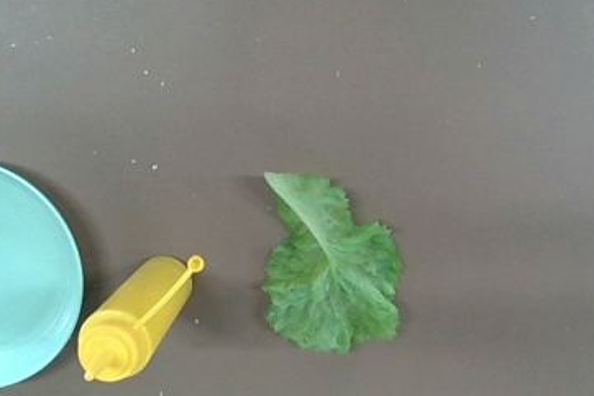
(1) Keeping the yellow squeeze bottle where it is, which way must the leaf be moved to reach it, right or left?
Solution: left
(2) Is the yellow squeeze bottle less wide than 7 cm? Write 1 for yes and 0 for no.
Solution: 1
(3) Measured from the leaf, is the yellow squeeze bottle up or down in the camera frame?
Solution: down
